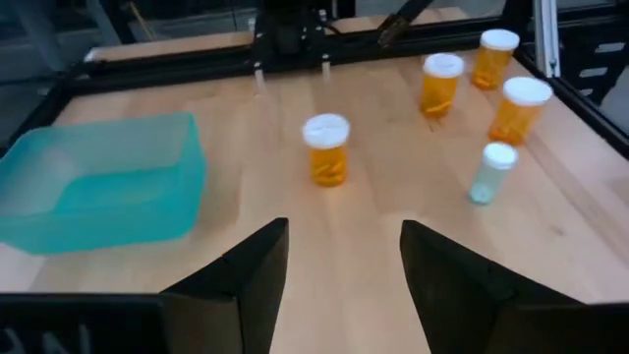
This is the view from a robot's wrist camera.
Q: distance between the spot at pixel (357, 302) and the spot at pixel (319, 42)?
(A) 177.7 centimeters
(B) 373.1 centimeters
(C) 40.3 centimeters
(D) 84.6 centimeters
Answer: (C)
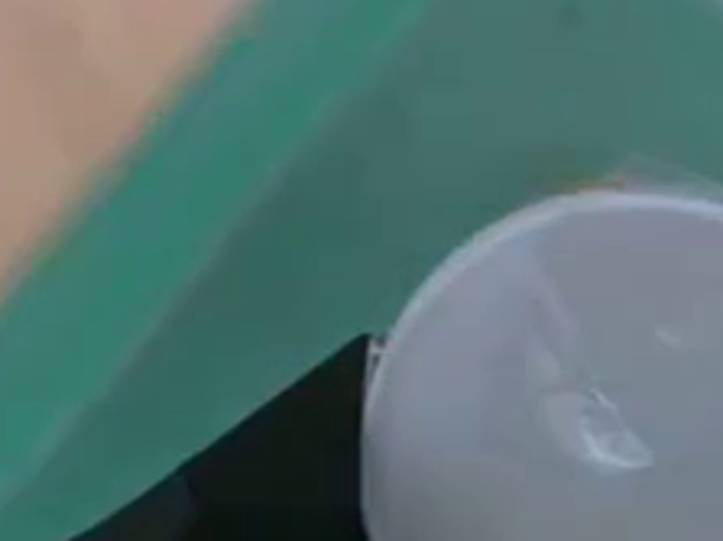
Q: distance between the spot at pixel (8, 82) and the spot at pixel (510, 293)?
(A) 20.4 centimeters
(B) 11.0 centimeters
Answer: (B)
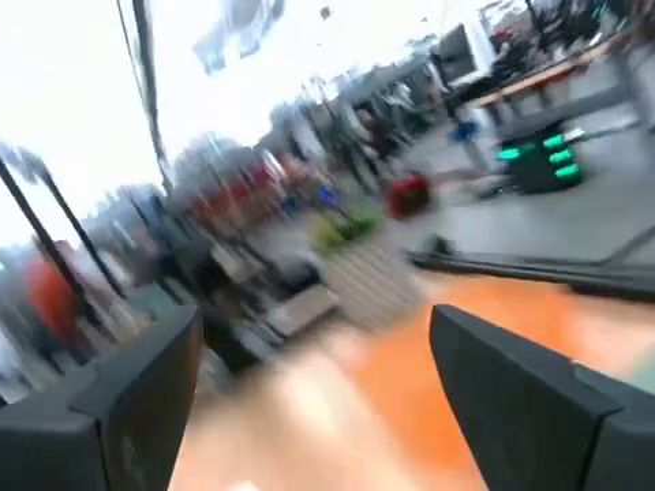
Q: distance between the spot at pixel (632, 134) and the spot at pixel (576, 239)?
(A) 370.3 centimeters
(B) 146.8 centimeters
(C) 233.2 centimeters
Answer: (B)
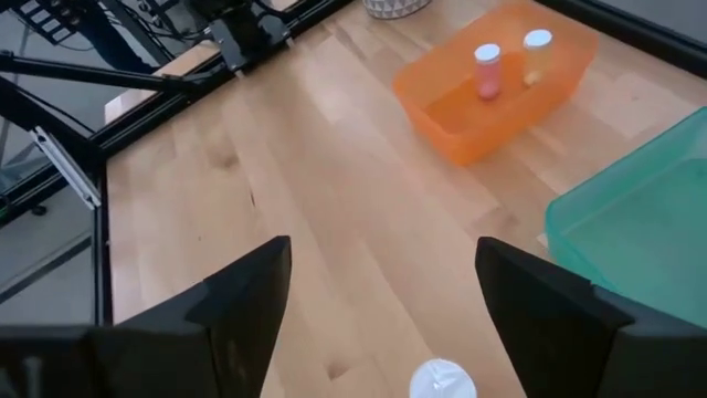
Q: distance between the spot at pixel (669, 21) and the spot at pixel (298, 314)?
(A) 6.0 centimeters
(B) 12.4 centimeters
(C) 53.2 centimeters
(D) 25.7 centimeters
Answer: (C)
